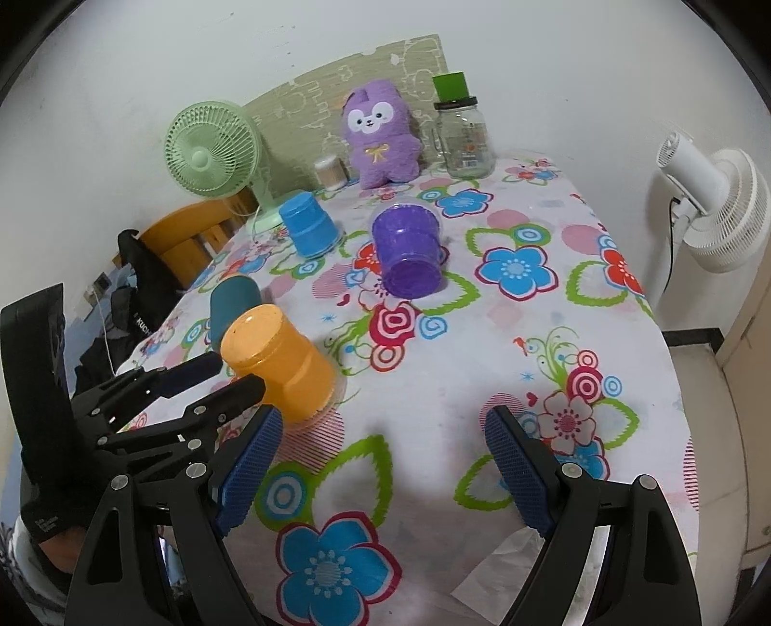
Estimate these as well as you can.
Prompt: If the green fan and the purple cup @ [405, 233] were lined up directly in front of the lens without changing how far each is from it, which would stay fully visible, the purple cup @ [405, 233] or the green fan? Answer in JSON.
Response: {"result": "the purple cup"}

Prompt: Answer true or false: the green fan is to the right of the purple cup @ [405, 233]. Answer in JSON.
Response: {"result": "false"}

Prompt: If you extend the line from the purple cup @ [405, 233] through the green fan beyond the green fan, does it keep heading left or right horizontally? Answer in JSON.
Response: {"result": "left"}

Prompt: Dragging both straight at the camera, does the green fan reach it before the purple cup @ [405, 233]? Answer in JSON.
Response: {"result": "no"}

